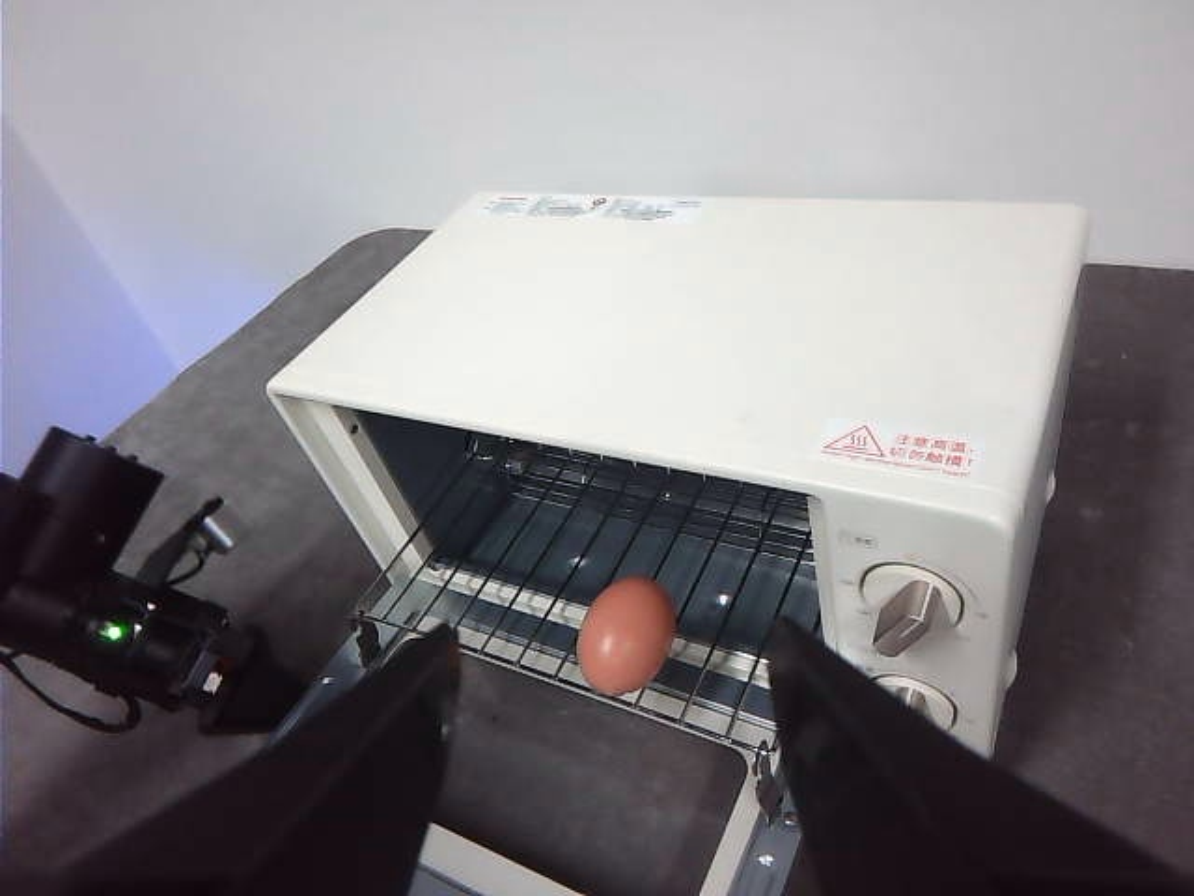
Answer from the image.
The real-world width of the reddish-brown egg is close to 1.8 inches.
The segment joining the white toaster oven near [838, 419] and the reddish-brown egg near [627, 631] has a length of 6.4 inches.
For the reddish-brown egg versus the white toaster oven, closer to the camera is the white toaster oven.
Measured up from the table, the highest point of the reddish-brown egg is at 3.5 inches.
